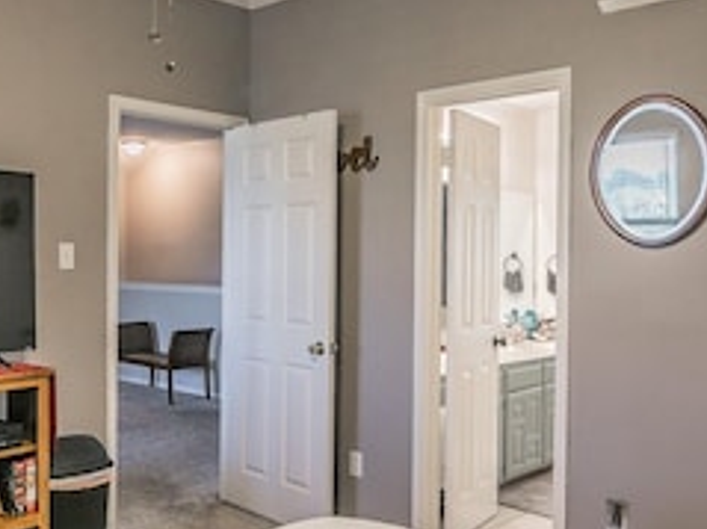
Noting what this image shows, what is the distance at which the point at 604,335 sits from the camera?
3314 mm

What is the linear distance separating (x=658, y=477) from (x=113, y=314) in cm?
247

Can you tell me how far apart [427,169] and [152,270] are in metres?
5.08

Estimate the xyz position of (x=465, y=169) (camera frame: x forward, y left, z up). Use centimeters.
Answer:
(405, -54, 47)

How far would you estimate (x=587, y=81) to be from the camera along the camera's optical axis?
11.0 ft

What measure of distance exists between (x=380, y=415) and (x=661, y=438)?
1.29m

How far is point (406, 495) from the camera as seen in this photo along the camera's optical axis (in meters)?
3.82

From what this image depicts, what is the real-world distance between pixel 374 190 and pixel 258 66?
1092mm

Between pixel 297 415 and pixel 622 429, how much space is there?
163 centimetres

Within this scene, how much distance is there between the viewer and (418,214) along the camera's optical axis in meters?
3.80

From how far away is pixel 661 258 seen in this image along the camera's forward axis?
10.5ft

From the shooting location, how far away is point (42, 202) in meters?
3.50

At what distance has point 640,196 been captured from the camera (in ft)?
10.6

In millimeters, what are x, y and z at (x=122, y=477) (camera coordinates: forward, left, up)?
(4911, 1455, -1329)

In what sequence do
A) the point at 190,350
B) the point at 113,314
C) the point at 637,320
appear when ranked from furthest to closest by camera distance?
the point at 190,350
the point at 113,314
the point at 637,320

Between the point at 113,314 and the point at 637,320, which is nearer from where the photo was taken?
the point at 637,320

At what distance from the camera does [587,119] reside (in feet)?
10.9

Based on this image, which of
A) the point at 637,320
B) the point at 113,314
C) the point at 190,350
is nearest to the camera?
the point at 637,320

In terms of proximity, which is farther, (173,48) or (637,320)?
(173,48)

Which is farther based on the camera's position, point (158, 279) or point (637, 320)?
point (158, 279)

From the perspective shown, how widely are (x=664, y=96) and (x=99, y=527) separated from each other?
2.92 m

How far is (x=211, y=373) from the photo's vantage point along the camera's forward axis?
754 cm

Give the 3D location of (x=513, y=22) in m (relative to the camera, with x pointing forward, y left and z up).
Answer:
(3.54, -0.67, 1.04)
